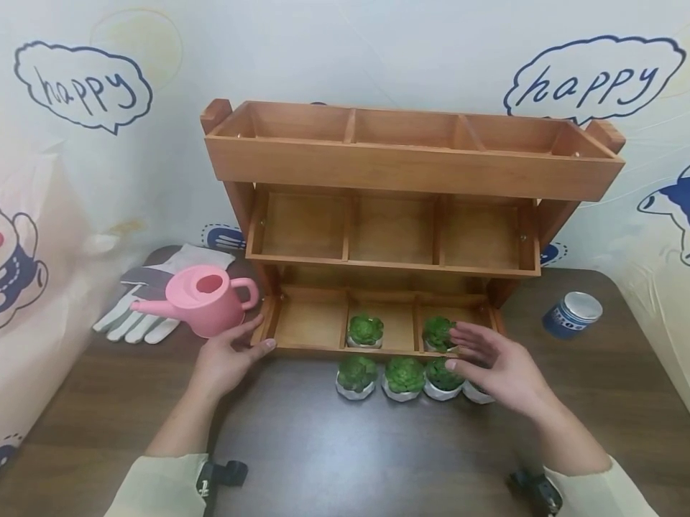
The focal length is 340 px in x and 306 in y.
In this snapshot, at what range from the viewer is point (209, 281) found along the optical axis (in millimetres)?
556

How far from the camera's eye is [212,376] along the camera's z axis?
468 mm

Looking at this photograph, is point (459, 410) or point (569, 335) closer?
point (459, 410)

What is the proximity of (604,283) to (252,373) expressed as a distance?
75.8cm

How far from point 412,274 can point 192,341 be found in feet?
1.469

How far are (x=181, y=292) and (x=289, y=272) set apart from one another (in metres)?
0.234

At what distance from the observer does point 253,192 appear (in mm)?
475

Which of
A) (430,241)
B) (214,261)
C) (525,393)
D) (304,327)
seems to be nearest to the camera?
(525,393)

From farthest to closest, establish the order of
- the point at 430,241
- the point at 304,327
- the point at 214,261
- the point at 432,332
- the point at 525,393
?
the point at 214,261
the point at 304,327
the point at 432,332
the point at 430,241
the point at 525,393

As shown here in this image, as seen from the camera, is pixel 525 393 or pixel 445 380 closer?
pixel 525 393

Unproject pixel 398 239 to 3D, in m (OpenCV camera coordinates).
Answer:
(0.079, -0.031, 0.498)

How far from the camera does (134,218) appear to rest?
2.152 feet

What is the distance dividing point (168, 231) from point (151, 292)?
14.1cm

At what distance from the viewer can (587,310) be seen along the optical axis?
553 mm

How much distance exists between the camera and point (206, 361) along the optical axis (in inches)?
19.05

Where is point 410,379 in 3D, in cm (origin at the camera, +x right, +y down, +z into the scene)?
(10.0, 20.4, 50.9)

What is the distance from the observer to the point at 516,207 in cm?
50.6

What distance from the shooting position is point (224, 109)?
0.362m

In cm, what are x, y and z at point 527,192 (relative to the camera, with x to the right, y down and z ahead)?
(18.2, -7.4, 32.8)

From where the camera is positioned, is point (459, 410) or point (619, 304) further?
point (619, 304)

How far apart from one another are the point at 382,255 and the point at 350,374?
0.207m

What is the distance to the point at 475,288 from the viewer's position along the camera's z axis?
68.9 cm

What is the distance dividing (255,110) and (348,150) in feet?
0.570
